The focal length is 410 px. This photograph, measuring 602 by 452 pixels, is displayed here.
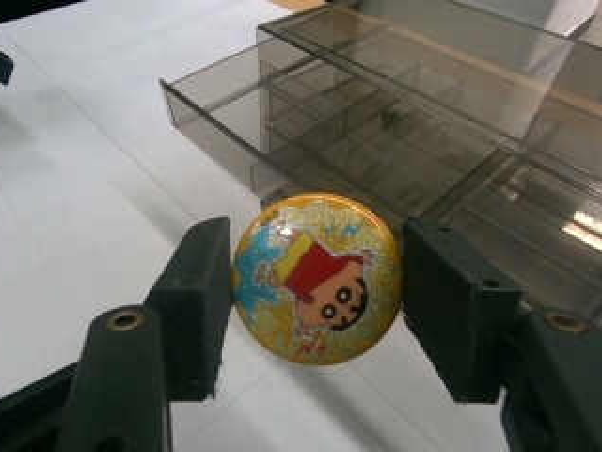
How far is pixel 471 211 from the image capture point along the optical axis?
202 millimetres

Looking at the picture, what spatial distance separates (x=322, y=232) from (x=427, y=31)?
240 mm

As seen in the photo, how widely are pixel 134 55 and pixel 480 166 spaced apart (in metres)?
0.40

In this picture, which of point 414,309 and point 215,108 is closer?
point 414,309

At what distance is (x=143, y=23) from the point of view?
1.598 ft

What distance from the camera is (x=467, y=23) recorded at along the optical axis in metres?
0.27

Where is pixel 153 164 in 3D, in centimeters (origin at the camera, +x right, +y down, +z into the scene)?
(-11.7, -4.9, 31.9)

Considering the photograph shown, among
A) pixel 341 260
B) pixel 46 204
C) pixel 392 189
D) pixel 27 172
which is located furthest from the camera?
pixel 27 172

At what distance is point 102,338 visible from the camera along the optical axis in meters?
0.06

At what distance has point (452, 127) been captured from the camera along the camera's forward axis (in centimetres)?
19.0

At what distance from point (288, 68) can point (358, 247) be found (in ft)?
0.62

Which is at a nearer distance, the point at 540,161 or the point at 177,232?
the point at 540,161

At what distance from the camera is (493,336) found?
71 millimetres

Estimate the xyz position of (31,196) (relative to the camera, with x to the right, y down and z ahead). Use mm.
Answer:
(-200, -22, 291)

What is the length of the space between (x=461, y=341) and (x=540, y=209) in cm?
13.3

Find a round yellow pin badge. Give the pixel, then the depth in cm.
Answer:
[315, 277], 8.6 cm

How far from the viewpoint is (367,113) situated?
222 millimetres

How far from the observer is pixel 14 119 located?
0.35 metres
